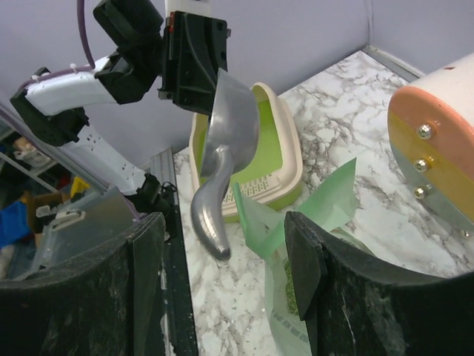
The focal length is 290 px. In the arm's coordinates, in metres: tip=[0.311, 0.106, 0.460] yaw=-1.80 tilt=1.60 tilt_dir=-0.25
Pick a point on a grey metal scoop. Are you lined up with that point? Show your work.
Grey metal scoop: at (231, 142)
Where the gripper would land if lowered vertically: (225, 215)
Error right in the picture ≈ -0.004 m
Error up in the picture ≈ 0.075 m
Picture right, in the arm's axes = (cos(yaw), sin(yaw)) = (cos(-1.80), sin(-1.80)) = (-0.227, -0.974)
Picture up, in the arm's axes = (-sin(yaw), cos(yaw)) = (0.974, -0.227)
Move = error right * picture right + error up * picture up = -0.004 * (-0.227, -0.974) + 0.075 * (0.974, -0.227) = (0.074, -0.013) m
Target = tip + move = (0.311, 0.106) + (0.074, -0.013) = (0.385, 0.093) m
Length of the move = sqrt(0.074^2 + (-0.013)^2) = 0.075 m
Lined up (within 0.02 m)? 0.075 >= 0.02, so no
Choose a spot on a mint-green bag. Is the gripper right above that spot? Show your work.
Mint-green bag: at (329, 207)
Where the gripper would land if lowered vertically: (225, 215)
Error right in the picture ≈ 0.047 m
Error up in the picture ≈ 0.126 m
Picture right, in the arm's axes = (cos(yaw), sin(yaw)) = (cos(-1.80), sin(-1.80)) = (-0.227, -0.974)
Picture up, in the arm's axes = (-sin(yaw), cos(yaw)) = (0.974, -0.227)
Move = error right * picture right + error up * picture up = 0.047 * (-0.227, -0.974) + 0.126 * (0.974, -0.227) = (0.112, -0.074) m
Target = tip + move = (0.311, 0.106) + (0.112, -0.074) = (0.423, 0.032) m
Length of the move = sqrt(0.112^2 + (-0.074)^2) = 0.134 m
Lined up (within 0.02 m)? 0.134 >= 0.02, so no
